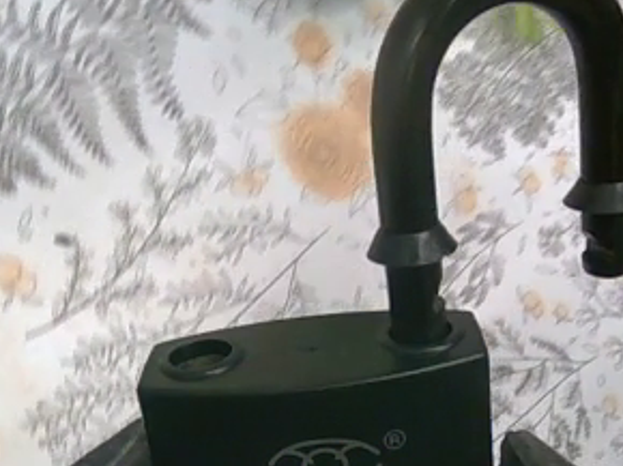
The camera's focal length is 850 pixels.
Pixel column 456, row 140 has a depth from the camera of 43.6 cm.
The distance from the camera to pixel column 162, row 65 comes out to 37.3 cm.
In this image, the depth of pixel column 243, row 250 is roughly 36.0 cm.
Pixel column 207, row 428 lies at roughly 12.1 cm from the camera.
